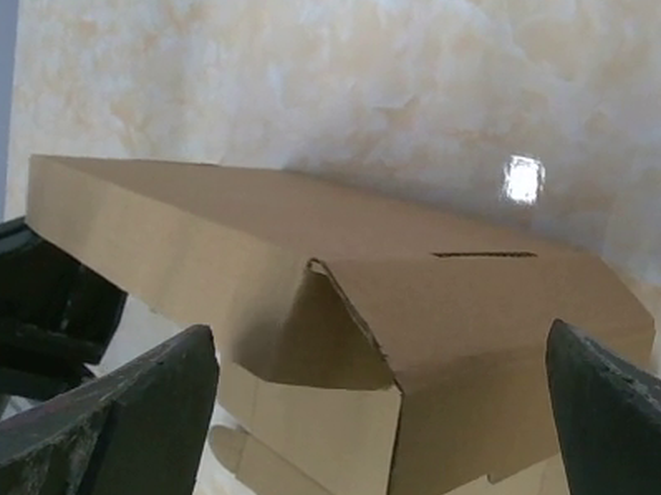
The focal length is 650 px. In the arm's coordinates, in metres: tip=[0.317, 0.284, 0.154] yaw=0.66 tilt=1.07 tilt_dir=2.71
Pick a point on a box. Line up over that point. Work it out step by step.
Box: pixel (416, 295)
Going straight down, the gripper lands at: (382, 336)
Offset right in the picture ≈ -0.003 m
Offset up in the picture ≈ 0.009 m
Picture right, in the arm's axes = (cos(yaw), sin(yaw)) = (cos(0.66), sin(0.66)) = (0.790, 0.613)
Picture up, in the arm's axes = (-sin(yaw), cos(yaw)) = (-0.613, 0.790)
Move = offset right · picture right + offset up · picture up = -0.003 · (0.790, 0.613) + 0.009 · (-0.613, 0.790) = (-0.008, 0.005) m
Target = tip + move = (0.317, 0.284) + (-0.008, 0.005) = (0.309, 0.289) m
Distance to move = √((-0.008)² + 0.005²) = 0.009 m
Lined up before moving (within 0.02 m)? 0.009 < 0.02, so yes
